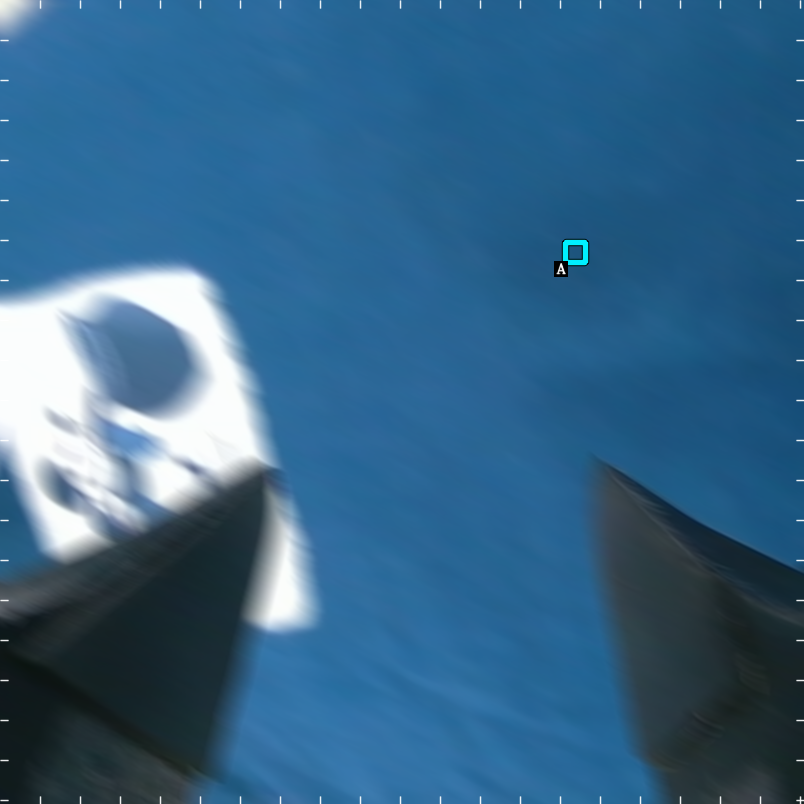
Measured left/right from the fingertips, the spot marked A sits 1.7 in right.
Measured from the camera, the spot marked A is 8.4 in away.
